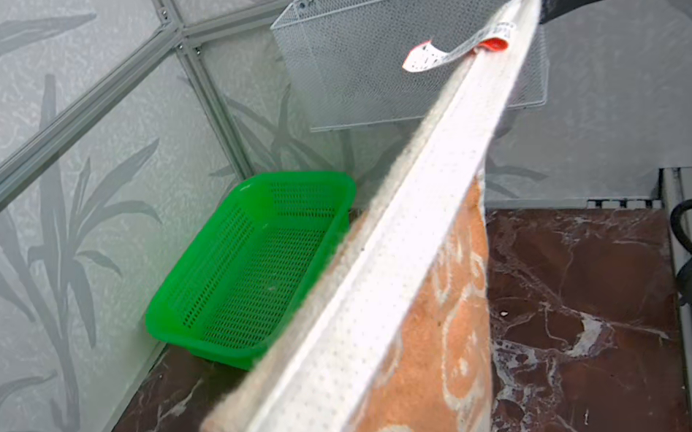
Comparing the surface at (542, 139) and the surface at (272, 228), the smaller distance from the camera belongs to the surface at (542, 139).
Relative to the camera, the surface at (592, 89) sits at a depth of 77.1 cm.
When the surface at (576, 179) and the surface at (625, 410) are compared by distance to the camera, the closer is the surface at (625, 410).
